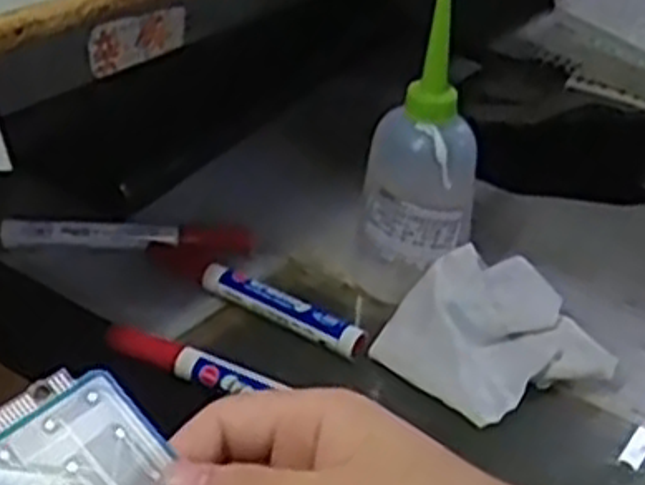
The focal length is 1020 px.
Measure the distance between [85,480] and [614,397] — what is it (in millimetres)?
313

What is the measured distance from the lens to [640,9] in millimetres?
726

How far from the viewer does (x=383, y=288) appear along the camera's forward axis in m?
0.58

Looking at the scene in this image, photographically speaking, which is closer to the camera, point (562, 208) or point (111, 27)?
point (111, 27)

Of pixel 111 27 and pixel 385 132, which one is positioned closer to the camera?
pixel 111 27

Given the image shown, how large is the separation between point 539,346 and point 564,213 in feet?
0.67

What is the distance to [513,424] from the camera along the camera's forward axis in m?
0.50

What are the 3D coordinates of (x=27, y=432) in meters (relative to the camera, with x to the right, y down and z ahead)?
(-0.096, 0.062, 0.333)

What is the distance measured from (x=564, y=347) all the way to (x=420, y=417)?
3.43 inches

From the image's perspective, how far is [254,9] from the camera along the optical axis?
1.537 feet

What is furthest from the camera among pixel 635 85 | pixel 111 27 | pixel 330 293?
pixel 635 85

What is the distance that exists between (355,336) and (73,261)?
17.4cm

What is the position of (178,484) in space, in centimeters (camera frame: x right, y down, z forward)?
(-4.6, 7.7, 32.5)

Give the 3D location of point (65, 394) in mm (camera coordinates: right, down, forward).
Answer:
(-86, 51, 342)

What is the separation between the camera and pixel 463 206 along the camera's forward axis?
1.834 ft

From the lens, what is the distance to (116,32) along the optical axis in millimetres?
400

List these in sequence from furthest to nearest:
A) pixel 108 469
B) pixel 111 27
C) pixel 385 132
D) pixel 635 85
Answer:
pixel 635 85
pixel 385 132
pixel 111 27
pixel 108 469

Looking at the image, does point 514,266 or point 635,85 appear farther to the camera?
point 635,85

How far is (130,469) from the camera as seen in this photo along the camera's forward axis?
334 millimetres

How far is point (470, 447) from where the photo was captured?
501mm

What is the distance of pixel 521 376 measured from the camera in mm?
523

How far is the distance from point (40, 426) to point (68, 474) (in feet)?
0.06
